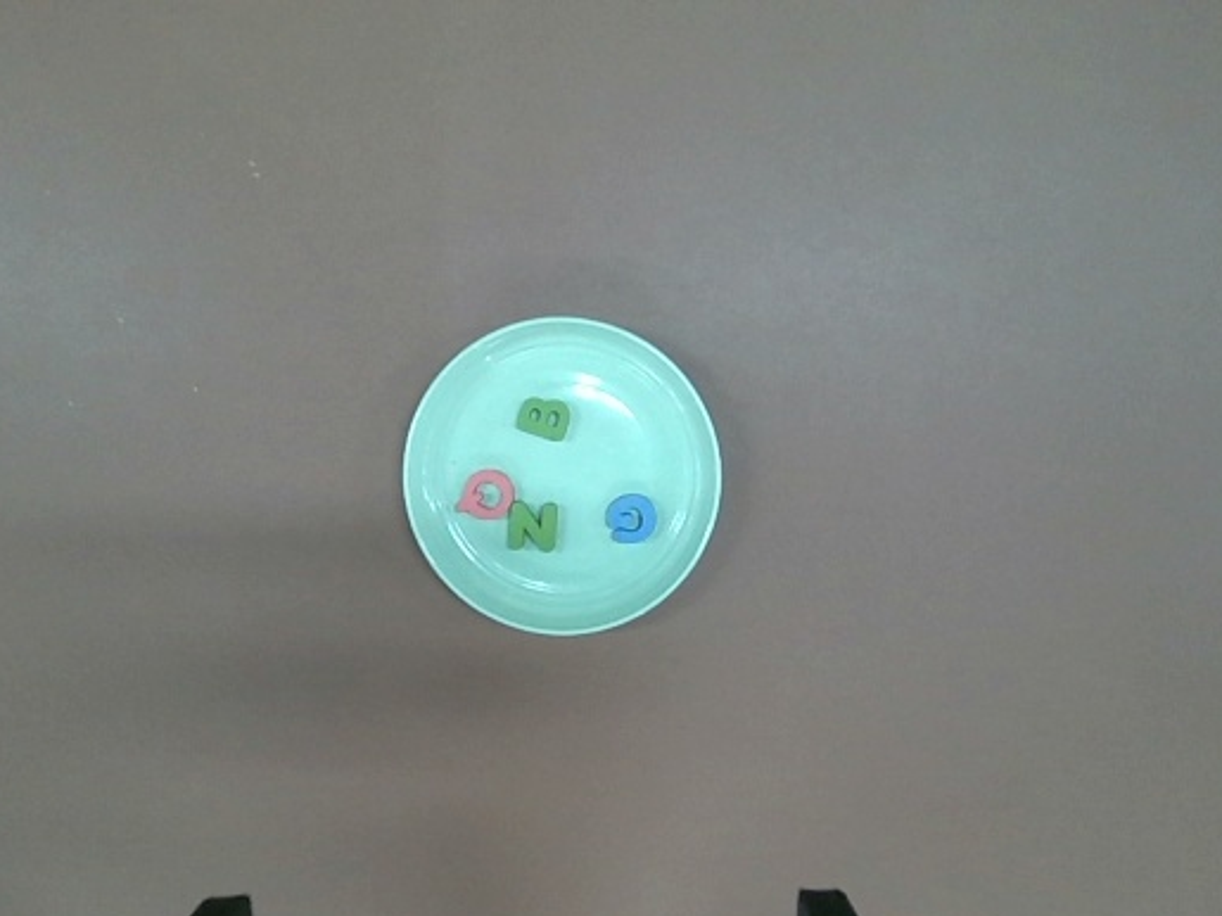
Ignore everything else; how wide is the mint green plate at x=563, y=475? 0.197 m.
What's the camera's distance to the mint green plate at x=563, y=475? 0.594 m.
